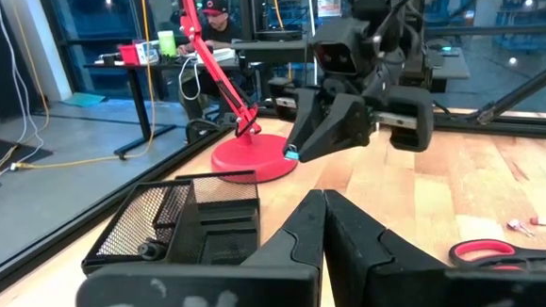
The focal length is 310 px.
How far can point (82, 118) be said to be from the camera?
3.919 m

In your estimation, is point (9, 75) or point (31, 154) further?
point (9, 75)

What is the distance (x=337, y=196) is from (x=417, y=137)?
0.746 feet

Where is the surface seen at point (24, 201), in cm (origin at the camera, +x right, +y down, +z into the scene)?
(-170.1, 32.7, 216.3)

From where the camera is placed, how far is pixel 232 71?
79.47 inches

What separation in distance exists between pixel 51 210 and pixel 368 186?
226.9 centimetres

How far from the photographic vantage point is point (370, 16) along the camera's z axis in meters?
0.301

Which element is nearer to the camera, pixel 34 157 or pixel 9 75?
pixel 34 157

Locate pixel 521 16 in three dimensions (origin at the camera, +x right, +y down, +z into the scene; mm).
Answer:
(2299, -1273, 2689)

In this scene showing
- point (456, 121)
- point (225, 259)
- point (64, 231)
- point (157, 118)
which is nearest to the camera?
point (225, 259)

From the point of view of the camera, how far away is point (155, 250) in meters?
0.201

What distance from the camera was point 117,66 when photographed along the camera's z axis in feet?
7.863

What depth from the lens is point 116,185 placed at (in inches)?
90.61

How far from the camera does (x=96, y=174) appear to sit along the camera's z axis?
8.149 feet

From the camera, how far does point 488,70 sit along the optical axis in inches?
114.38

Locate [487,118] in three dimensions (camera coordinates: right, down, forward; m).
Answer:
(0.429, -0.071, 0.587)

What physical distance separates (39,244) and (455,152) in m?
0.628

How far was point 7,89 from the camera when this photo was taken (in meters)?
3.790

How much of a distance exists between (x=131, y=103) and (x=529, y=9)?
4691 mm

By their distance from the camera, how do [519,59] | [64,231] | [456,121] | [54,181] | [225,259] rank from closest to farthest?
1. [225,259]
2. [64,231]
3. [456,121]
4. [54,181]
5. [519,59]

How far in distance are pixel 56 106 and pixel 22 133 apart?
1.046m

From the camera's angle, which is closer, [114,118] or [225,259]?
[225,259]

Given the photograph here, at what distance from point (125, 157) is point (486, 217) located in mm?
2840
